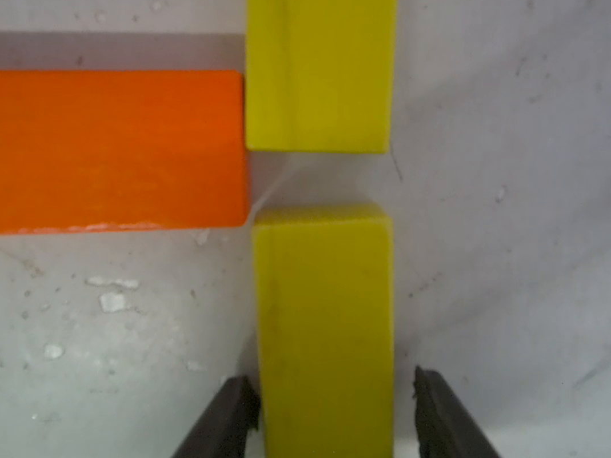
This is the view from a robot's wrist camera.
For the TCP to reach the orange painted bar at <12, 150>, what translation is needed in the TCP frame? Measure in mm. Positive means right and down and forward.

(-58, -61, 1)

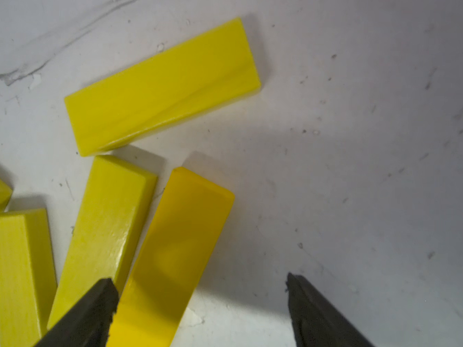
For the TCP to reach the pale yellow block at <104, 228>, what translation is needed in the TCP frame? Measure in mm. Positive means right and down and forward.

(-47, -8, 26)

